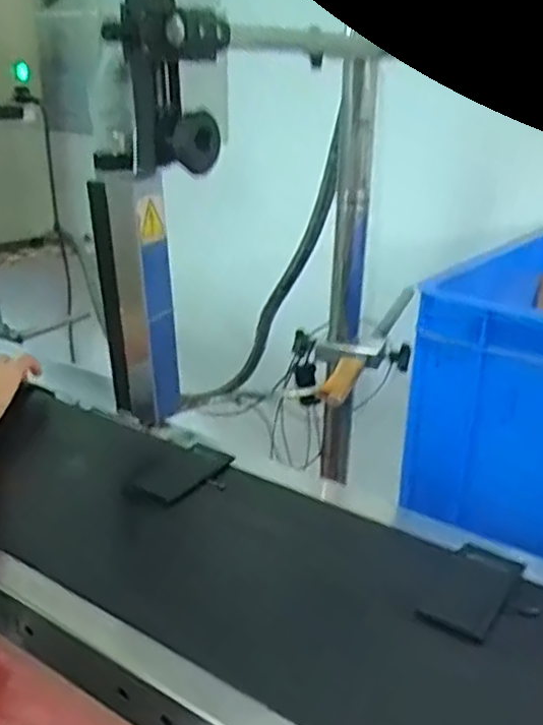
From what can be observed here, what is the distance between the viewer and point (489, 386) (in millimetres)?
652

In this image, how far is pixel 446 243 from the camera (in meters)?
1.049

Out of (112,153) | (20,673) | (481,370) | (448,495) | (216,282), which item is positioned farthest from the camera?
(216,282)

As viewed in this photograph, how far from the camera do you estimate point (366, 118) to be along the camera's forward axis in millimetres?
801

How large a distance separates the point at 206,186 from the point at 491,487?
950 millimetres

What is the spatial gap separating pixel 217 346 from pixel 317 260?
60.6cm

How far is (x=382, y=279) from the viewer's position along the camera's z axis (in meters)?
1.025

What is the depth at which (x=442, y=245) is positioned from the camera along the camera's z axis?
1049mm

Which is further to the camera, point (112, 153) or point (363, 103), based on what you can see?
point (363, 103)

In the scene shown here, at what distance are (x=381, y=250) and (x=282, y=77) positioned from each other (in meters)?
0.603

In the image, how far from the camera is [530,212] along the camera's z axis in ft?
3.488

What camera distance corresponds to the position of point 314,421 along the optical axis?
3.108 feet

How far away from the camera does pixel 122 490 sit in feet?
2.136

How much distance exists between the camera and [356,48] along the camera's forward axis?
0.778 metres

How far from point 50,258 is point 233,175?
0.500 m

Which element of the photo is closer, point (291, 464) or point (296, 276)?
point (291, 464)

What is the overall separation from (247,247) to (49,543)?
3.362ft

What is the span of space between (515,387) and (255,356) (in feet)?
2.173

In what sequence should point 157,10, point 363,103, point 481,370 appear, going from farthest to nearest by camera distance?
point 363,103, point 481,370, point 157,10

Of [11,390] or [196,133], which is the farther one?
[11,390]

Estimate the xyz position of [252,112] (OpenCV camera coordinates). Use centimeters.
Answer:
(-3.8, -49.0, 142.1)

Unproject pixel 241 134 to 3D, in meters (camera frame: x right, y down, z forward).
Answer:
(-0.060, -0.447, 1.421)

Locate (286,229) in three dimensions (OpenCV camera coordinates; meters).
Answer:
(0.032, -0.294, 1.593)
